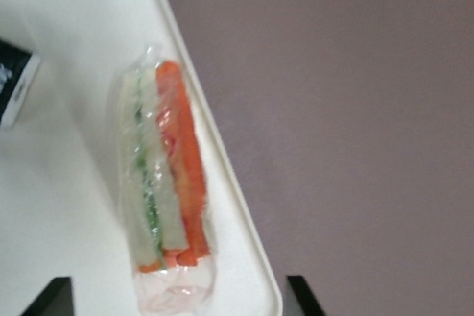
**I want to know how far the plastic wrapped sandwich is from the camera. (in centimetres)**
About 20.3 centimeters.

